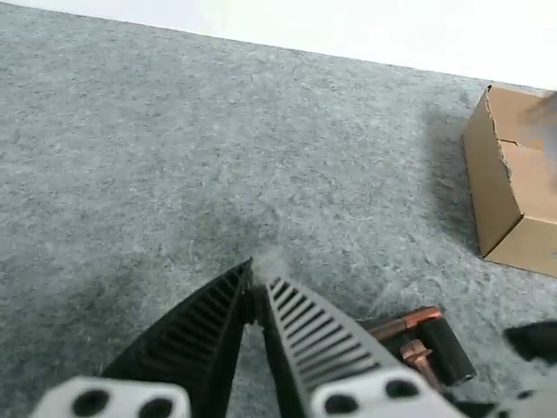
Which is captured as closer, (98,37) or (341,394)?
(341,394)

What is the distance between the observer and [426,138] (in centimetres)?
37.0

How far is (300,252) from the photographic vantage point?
0.270 meters

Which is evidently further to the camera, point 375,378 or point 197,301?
point 197,301

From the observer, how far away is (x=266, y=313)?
0.368ft

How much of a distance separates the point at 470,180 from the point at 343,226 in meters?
0.128

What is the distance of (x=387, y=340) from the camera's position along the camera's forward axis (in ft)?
0.764

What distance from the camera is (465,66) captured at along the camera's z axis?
0.450 meters

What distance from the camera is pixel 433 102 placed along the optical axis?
0.413 metres

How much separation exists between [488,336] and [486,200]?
0.101m

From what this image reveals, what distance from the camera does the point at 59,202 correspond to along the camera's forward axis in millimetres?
278

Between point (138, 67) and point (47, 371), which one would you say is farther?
point (138, 67)

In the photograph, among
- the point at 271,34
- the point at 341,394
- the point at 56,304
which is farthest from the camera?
the point at 271,34

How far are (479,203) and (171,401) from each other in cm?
29.1

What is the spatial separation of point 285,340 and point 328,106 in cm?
32.7

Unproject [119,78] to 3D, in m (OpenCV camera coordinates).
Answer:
(-0.157, -0.127, 0.387)

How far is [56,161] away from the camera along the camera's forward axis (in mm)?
304

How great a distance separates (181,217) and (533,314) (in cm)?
24.4

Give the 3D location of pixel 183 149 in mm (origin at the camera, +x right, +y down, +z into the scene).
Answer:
(-80, -49, 328)

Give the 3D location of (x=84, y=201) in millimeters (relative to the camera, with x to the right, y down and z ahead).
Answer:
(-138, -5, 280)

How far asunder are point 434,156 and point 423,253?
11.5 centimetres

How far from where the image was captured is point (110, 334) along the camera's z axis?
220 mm

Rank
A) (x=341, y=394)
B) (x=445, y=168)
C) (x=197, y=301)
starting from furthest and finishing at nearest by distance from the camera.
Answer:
1. (x=445, y=168)
2. (x=197, y=301)
3. (x=341, y=394)
